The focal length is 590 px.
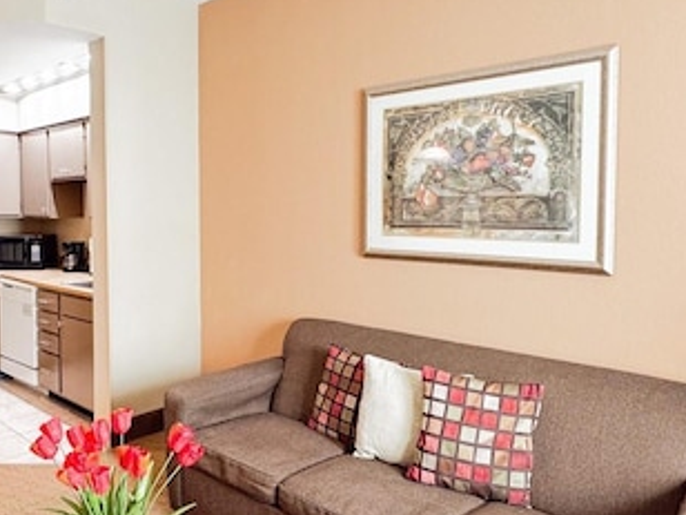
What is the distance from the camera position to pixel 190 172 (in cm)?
360

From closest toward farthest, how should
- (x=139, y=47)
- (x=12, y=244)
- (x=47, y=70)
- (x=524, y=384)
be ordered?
1. (x=524, y=384)
2. (x=139, y=47)
3. (x=47, y=70)
4. (x=12, y=244)

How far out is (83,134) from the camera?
4.04 metres

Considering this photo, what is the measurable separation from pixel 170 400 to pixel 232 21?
2202 mm

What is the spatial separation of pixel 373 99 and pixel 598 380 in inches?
59.0

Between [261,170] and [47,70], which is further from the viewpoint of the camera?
[47,70]

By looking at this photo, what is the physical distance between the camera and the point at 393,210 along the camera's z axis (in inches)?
111

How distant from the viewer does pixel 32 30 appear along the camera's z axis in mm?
2937

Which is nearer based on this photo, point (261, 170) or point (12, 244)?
point (261, 170)

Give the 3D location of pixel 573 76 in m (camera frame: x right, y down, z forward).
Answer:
(0.82, -0.67, 2.33)

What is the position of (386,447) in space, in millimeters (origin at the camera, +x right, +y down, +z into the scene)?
(142, 723, 2373)

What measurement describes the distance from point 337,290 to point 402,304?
14.6 inches

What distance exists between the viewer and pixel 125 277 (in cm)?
328

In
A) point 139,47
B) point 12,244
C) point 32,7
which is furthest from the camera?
point 12,244

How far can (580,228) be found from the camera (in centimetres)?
236

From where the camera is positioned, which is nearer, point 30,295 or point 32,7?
point 32,7

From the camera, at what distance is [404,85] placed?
2727mm

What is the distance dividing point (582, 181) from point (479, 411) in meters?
0.92

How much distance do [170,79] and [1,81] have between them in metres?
1.76

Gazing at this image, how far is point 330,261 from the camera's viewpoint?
307 cm

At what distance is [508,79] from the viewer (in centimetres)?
246

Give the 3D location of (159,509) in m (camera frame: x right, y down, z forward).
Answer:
(-0.86, 1.15, 2.67)

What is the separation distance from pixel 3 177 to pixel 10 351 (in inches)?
58.5
